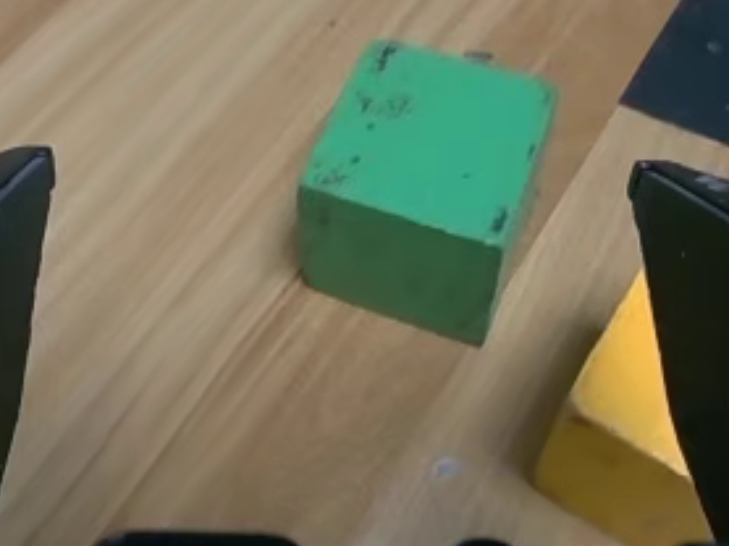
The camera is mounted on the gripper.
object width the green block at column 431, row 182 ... 41 mm
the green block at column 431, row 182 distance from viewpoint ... 191 mm
